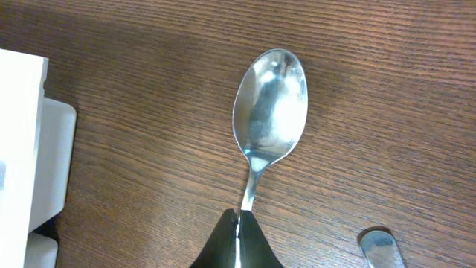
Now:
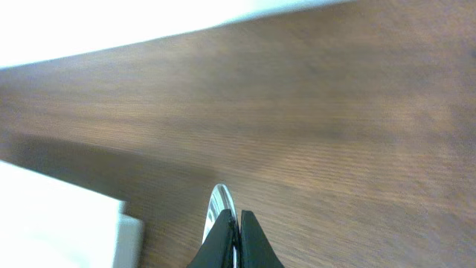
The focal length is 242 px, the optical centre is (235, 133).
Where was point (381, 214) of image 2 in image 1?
[405, 91]
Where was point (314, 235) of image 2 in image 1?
[322, 117]
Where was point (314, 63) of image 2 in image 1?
out of view
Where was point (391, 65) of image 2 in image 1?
out of view
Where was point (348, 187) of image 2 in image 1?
[371, 60]
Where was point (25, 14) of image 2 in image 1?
out of view
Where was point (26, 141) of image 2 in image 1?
out of view
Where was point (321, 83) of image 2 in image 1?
out of view
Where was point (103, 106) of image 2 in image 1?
out of view
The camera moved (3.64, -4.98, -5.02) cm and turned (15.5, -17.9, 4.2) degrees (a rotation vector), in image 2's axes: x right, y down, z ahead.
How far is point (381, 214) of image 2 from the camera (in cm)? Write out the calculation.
Match in image 1: (405, 91)
Lens distortion: small
Corrected for the turn = (405, 91) rotated by (-15.5, 17.9, -4.2) degrees = (547, 135)
Shift in x = 547 − 381 = 166 px
Pixels from centre = 547 − 235 = 312 px
Depth = (focal length × move right − pixels from centre × move ahead) / shift = (242 × 3.64 − 312 × (-5.02)) / 166 = (880.88 − (-1566.24)) / 166 = 2447.12 / 166 = 14.7 cm
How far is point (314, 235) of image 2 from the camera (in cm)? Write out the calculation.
Match in image 1: (322, 117)
Lens distortion: small
Corrected for the turn = (322, 117) rotated by (-15.5, 17.9, -4.2) degrees = (426, 176)
Shift in x = 426 − 314 = 112 px
Pixels from centre = 426 − 235 = 191 px
Depth = (focal length × move right − pixels from centre × move ahead) / shift = (242 × 3.64 − 191 × (-5.02)) / 112 = (880.88 − (-958.82)) / 112 = 1839.7 / 112 = 16.4 cm
